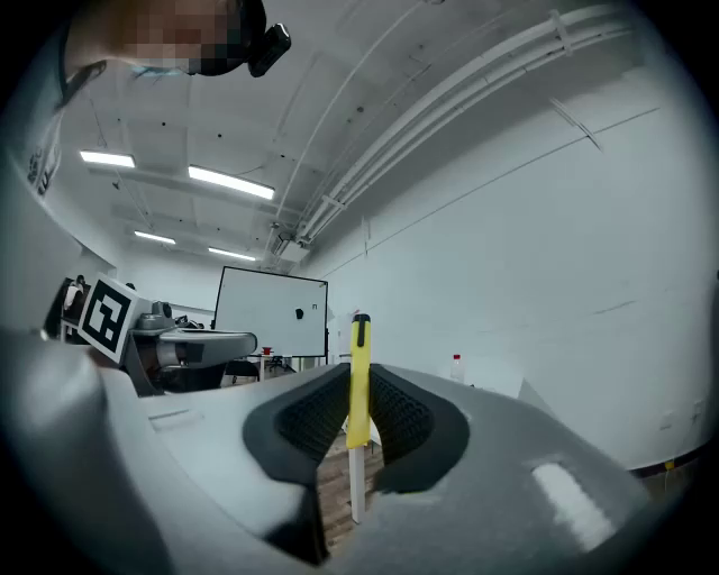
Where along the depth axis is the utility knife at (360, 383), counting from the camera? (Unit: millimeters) 102 mm from the camera.
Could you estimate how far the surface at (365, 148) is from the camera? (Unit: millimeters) Roughly 1929 mm from the viewpoint.
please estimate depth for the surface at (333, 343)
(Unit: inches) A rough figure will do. 75 in from the camera.
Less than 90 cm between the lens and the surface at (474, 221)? no
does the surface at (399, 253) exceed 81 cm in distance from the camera yes
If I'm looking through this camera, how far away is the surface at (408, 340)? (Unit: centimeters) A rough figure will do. Looks like 143 cm.
